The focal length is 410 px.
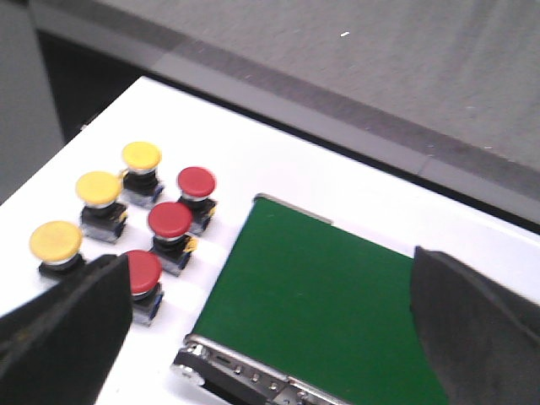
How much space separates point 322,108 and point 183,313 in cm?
30.2

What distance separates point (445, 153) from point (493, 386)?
0.487 meters

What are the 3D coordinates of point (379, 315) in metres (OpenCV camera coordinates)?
(0.092, 0.112, 0.352)

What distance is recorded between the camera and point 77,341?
0.243ft

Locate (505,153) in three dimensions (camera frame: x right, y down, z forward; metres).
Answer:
(0.280, -0.037, 0.497)

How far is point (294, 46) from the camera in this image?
0.552 m

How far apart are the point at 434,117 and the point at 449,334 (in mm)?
472

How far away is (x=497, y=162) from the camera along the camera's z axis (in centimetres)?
50.2

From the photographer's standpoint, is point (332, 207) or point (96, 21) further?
point (96, 21)

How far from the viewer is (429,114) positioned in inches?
20.35

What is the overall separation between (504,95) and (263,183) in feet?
1.034

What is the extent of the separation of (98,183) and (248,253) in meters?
0.147

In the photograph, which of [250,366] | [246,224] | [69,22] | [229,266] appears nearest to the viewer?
[250,366]

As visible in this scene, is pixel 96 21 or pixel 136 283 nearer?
pixel 136 283

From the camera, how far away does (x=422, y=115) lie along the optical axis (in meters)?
0.513

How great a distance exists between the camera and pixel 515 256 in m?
0.520

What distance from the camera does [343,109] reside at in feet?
1.714

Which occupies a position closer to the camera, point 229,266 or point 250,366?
point 250,366

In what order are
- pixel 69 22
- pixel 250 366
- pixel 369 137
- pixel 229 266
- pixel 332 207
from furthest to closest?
pixel 69 22 → pixel 369 137 → pixel 332 207 → pixel 229 266 → pixel 250 366

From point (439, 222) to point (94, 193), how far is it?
40.7 centimetres

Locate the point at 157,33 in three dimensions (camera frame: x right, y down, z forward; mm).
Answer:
(-147, -194, 538)

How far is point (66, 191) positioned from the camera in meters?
0.442

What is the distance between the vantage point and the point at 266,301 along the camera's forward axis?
339 millimetres
